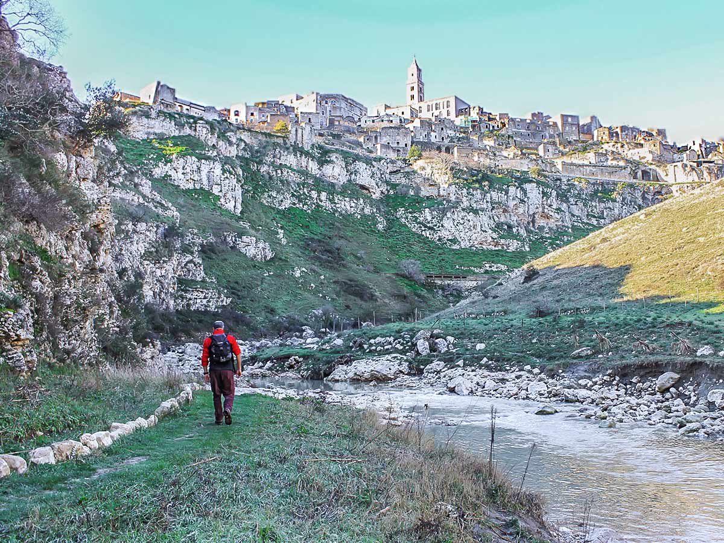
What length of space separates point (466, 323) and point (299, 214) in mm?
39999

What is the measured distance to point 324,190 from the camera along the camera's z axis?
7169 cm

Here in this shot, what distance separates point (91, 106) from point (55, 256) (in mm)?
9524

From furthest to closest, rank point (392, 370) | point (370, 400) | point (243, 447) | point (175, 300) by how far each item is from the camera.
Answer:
1. point (175, 300)
2. point (392, 370)
3. point (370, 400)
4. point (243, 447)

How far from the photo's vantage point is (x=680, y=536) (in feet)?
19.2

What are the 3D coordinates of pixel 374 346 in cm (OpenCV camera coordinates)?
(68, 414, 2786)

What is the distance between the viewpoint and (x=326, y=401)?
15344 mm

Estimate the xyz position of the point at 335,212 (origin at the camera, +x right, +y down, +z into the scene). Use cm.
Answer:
(-362, -811, 6962)

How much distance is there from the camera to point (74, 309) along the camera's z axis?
13.2 meters

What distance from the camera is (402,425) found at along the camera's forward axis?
11.0 meters

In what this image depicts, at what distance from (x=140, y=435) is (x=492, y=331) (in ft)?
69.8

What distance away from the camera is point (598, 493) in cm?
741

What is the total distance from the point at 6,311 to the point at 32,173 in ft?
19.3

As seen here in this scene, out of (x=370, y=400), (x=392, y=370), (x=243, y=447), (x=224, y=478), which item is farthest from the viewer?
(x=392, y=370)

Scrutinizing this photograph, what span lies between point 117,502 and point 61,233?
12.2 meters

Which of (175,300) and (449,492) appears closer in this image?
(449,492)

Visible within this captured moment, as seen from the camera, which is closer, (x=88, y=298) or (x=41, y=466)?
(x=41, y=466)

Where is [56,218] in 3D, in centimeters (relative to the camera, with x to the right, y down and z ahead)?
(-828, -143, 1369)

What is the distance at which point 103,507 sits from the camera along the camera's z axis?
159 inches

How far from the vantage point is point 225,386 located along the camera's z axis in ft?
26.9

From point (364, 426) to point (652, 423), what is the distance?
7.76 meters

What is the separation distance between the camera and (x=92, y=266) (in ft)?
52.0

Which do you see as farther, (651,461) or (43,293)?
(43,293)
